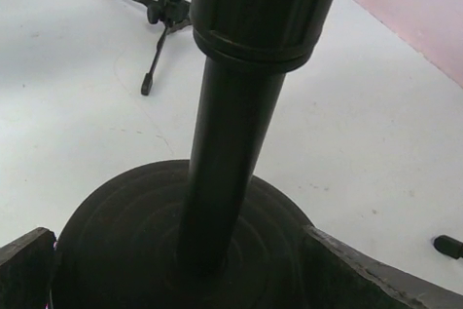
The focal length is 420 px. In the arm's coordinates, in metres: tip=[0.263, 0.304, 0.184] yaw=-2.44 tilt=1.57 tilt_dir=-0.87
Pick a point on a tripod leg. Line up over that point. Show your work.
Tripod leg: pixel (159, 48)
Where the gripper would land: (174, 234)
Error right in the picture ~ -0.001 m
Error up in the picture ~ 0.338 m
Picture right, in the arm's axes = (cos(yaw), sin(yaw)) = (cos(-2.44), sin(-2.44)) = (-0.764, -0.645)
Picture up, in the arm's axes = (-sin(yaw), cos(yaw)) = (0.645, -0.764)
Move = error right * picture right + error up * picture up = -0.001 * (-0.764, -0.645) + 0.338 * (0.645, -0.764) = (0.219, -0.258) m
New position = tip + move = (0.263, 0.304) + (0.219, -0.258) = (0.482, 0.046) m
Length of the move = sqrt(0.219**2 + (-0.258)**2) = 0.338 m
Lined up before moving (within 0.02 m)? 0.338 >= 0.02, so no
